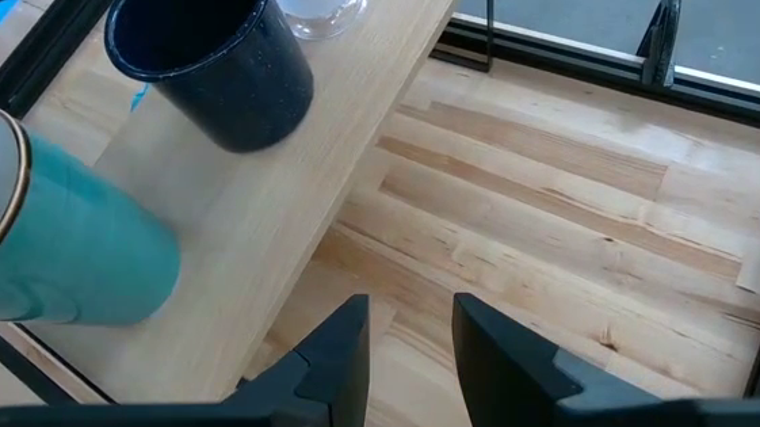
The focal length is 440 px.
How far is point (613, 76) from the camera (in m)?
0.413
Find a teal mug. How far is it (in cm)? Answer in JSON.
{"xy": [54, 254], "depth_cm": 20.4}
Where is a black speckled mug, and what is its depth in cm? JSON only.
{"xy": [247, 107], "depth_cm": 26.1}
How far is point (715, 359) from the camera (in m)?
0.330
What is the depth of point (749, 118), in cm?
37.6
